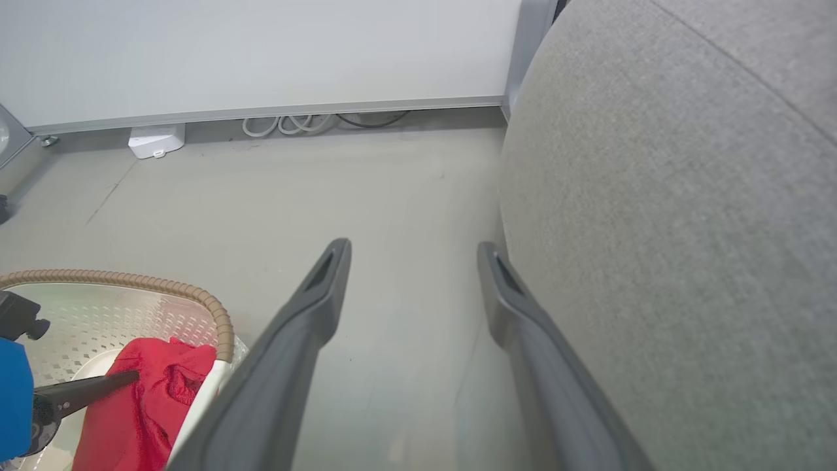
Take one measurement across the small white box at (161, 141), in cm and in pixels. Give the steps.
Physical size ≈ 10.1 cm
Endpoints: (128, 144), (184, 139)
Apparent size = √((184 − 128)² + (144 − 139)²) = 56 px
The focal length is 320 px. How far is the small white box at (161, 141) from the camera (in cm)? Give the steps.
Distance from the camera = focal length × physical size / apparent size = 320 × 10.1 / 56 = 57.7 cm
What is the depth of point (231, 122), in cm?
68.2
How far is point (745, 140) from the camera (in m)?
0.103
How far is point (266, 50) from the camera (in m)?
0.487
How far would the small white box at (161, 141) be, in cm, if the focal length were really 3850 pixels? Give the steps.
Distance from the camera = focal length × physical size / apparent size = 3850 × 10.1 / 56 = 694.4 cm
